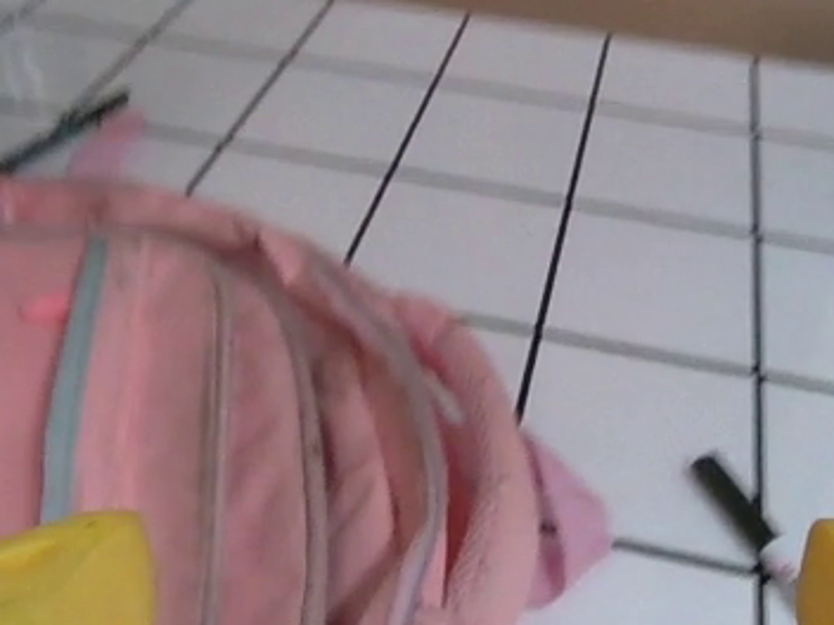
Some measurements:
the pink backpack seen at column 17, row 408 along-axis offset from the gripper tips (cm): 17
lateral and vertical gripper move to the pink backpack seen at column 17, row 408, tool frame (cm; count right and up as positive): (-15, -12)
